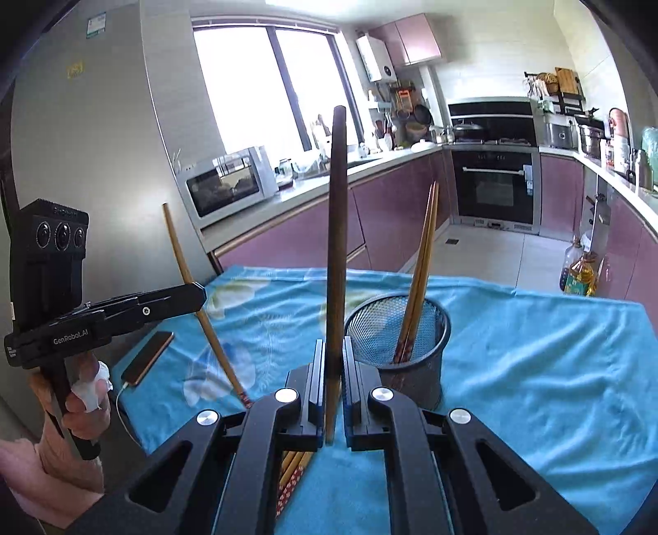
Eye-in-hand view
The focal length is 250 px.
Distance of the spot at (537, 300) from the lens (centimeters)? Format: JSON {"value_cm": 27.4}
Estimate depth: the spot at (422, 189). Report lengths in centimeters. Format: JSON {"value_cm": 176.6}
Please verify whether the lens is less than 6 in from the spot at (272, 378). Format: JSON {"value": false}
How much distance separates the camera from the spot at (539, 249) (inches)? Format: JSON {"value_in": 60.1}
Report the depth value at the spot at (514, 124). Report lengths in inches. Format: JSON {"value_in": 60.6}
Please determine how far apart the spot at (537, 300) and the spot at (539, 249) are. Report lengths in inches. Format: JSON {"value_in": 75.4}
